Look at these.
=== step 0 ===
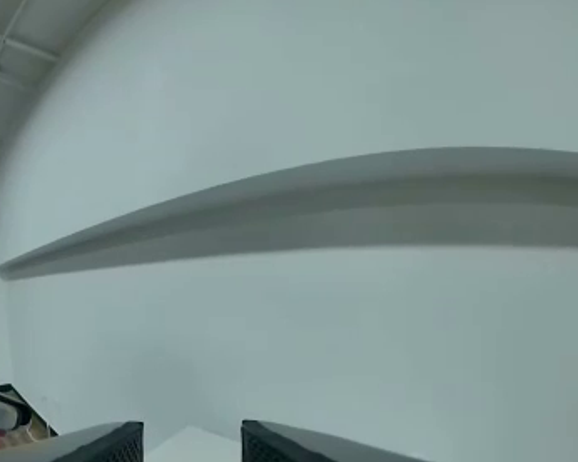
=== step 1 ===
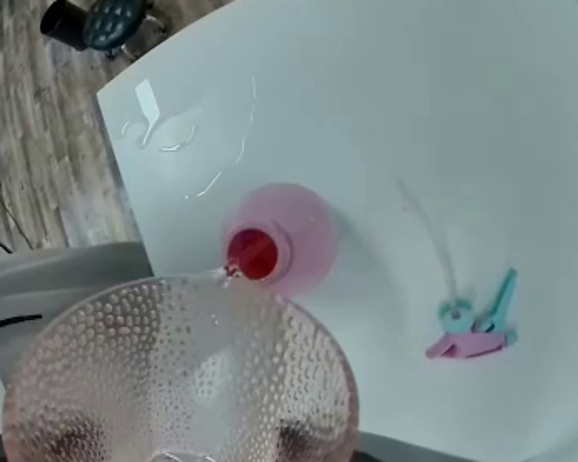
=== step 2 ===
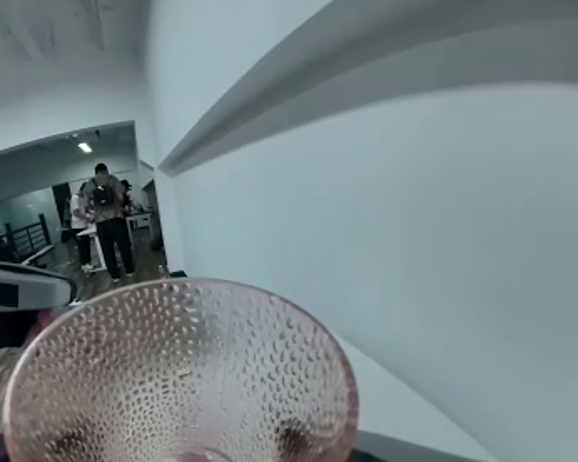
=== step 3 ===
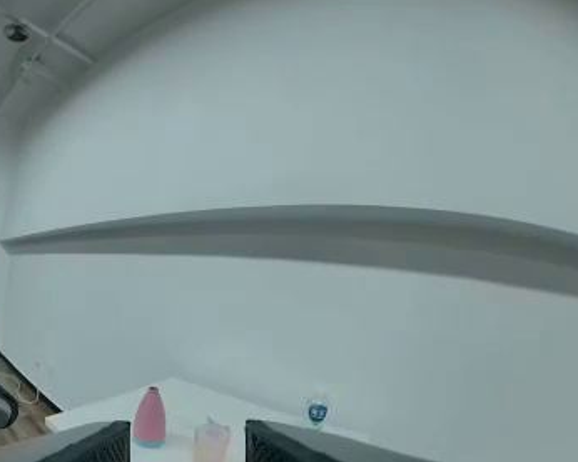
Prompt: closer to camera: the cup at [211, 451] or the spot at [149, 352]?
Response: the cup at [211, 451]

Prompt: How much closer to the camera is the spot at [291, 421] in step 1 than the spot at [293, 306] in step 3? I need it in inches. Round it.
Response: 34 inches

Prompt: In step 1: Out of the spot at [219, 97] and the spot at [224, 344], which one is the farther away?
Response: the spot at [219, 97]

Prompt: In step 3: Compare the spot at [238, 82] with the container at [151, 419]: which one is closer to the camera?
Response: the container at [151, 419]

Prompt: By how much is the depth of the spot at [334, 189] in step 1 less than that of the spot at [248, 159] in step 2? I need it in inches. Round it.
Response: 38 inches

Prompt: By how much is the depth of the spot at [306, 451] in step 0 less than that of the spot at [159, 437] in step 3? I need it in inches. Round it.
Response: 13 inches

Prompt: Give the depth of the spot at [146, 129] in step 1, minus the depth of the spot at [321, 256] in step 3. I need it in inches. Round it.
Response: -28 inches

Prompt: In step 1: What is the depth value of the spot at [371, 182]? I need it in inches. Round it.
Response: ~10 inches

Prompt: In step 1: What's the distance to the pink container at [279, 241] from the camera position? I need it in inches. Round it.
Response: ~4 inches

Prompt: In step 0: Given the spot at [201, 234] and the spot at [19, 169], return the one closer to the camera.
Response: the spot at [201, 234]

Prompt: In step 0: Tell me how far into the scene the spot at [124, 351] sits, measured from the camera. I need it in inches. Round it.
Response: ~33 inches

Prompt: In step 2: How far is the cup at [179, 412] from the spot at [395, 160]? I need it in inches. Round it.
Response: ~24 inches

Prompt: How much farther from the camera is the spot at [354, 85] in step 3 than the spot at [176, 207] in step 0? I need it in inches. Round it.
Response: 9 inches

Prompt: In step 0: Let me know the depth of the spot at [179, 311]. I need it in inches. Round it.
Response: ~31 inches

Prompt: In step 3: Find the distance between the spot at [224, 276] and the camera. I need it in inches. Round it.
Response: ~41 inches

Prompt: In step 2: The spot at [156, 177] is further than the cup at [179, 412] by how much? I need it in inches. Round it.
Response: ~120 inches

